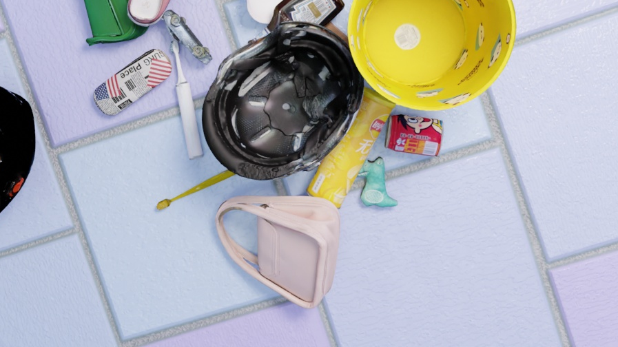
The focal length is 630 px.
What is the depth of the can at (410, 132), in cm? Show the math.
Edges: (386, 130), (442, 138)
True span across the view ≈ 9.8 cm
Span in pixels = √((442 - 386)² + (138 - 130)²) = 57 px
Distance from the camera = focal length · true span / span in pixels = 630 · 9.8 / 57 = 108.3 cm
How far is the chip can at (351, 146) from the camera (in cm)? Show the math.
Edges: (379, 94), (322, 198)
True span across the view ≈ 20.7 cm
Span in pixels = √((379 - 322)² + (198 - 94)²) = 119 px
Distance from the camera = focal length · true span / span in pixels = 630 · 20.7 / 119 = 109.6 cm
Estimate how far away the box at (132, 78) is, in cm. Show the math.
Edges: (97, 107), (168, 57)
True span across the view ≈ 16.0 cm
Span in pixels = √((168 - 97)² + (107 - 57)²) = 87 px
Distance from the camera = focal length · true span / span in pixels = 630 · 16.0 / 87 = 115.9 cm
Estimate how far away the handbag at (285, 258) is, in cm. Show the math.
Edges: (215, 225), (340, 225)
True span across the view ≈ 22.0 cm
Span in pixels = 340 - 215 = 125 px
Distance from the camera = focal length · true span / span in pixels = 630 · 22.0 / 125 = 110.9 cm
